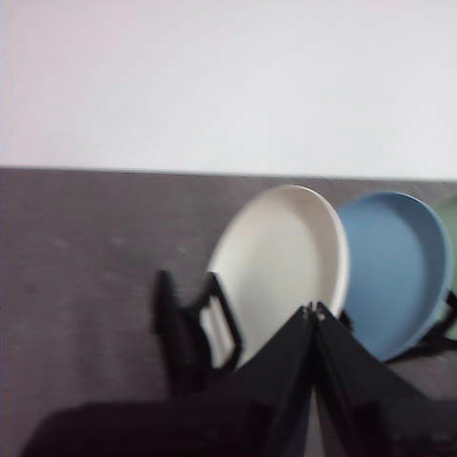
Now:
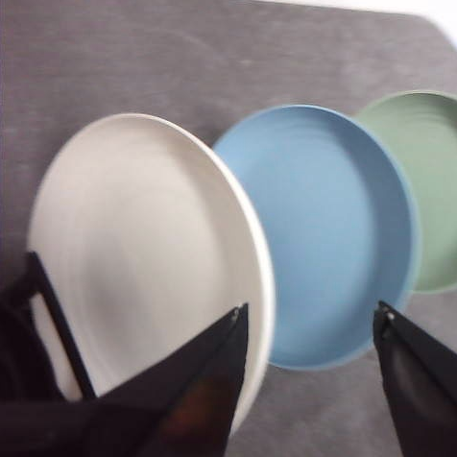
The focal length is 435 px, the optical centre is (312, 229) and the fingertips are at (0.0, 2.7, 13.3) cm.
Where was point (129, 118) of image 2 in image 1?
[278, 190]
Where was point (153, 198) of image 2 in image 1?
[285, 238]
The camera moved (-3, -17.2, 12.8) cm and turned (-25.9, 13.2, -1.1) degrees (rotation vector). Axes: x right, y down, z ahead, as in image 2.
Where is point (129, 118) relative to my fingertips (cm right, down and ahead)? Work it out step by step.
Same point in image 1: (278, 190)
Lens distortion: small
With the camera's turn undone = (278, 190) rotated by (25.9, -13.2, 1.1) degrees = (160, -44)
Disparity in y = -44 - 118 = -162 px
Pixels from centre = -44 - 229 = -273 px
Depth = (focal length * move down - pixels from centre * move ahead) / disparity = (435 * (-17.2) - (-273) * 12.8) / (-162) = (-7482 - (-3494.4)) / (-162) = -3987.6 / (-162) = 24.6 cm
Right of the camera = (x - centre x) * depth / focal length = (129 - 312) * 24.6 / 435 = -10.3 cm
Down from the camera = (y - centre y) * depth / focal length = (118 - 229) * 24.6 / 435 = -6.3 cm
Offset = (right, down, depth) - fingertips = (-10.3, -6.3, 24.6) - (0.0, 2.7, 13.3) = (-10.3, -9.0, 11.3) cm
Is that point where the fingertips would close? no
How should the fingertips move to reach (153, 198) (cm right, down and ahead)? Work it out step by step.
Same point in image 1: (285, 238)
Lens distortion: small
With the camera's turn undone = (285, 238) rotated by (25.9, -13.2, 1.1) degrees = (173, 22)
Disparity in y = 22 - 198 = -176 px
Pixels from centre = 22 - 229 = -207 px
Depth = (focal length * move down - pixels from centre * move ahead) / disparity = (435 * (-17.2) - (-207) * 12.8) / (-176) = (-7482 - (-2649.6)) / (-176) = -4832.4 / (-176) = 27.5 cm
Right of the camera = (x - centre x) * depth / focal length = (153 - 312) * 27.5 / 435 = -10.1 cm
Down from the camera = (y - centre y) * depth / focal length = (198 - 229) * 27.5 / 435 = -2.0 cm
Offset = (right, down, depth) - fingertips = (-10.1, -2.0, 27.5) - (0.0, 2.7, 13.3) = (-10.1, -4.7, 14.2) cm
Is that point where the fingertips would close? no
